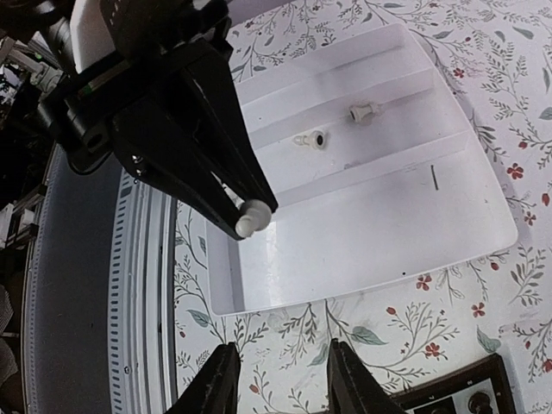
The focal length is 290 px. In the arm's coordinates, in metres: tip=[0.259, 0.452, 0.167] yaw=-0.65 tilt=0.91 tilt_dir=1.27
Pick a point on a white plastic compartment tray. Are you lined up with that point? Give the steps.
White plastic compartment tray: pixel (363, 220)
Where the gripper would land if it went straight down: (357, 330)
Error right in the image: about 0.015 m
Error up in the image: about 0.096 m
Image right, in the arm's axes = (cos(yaw), sin(yaw)) = (cos(-0.65), sin(-0.65)) = (0.796, -0.605)
Image up, in the arm's axes = (-sin(yaw), cos(yaw)) = (0.605, 0.796)
Move = error right * image right + error up * image up = 0.015 * (0.796, -0.605) + 0.096 * (0.605, 0.796) = (0.070, 0.067) m
Goal = tip + move = (0.259, 0.452) + (0.070, 0.067) = (0.329, 0.519) m
Distance to move = sqrt(0.070^2 + 0.067^2) = 0.097 m
Lined up (within 0.02 m)? 0.097 >= 0.02, so no
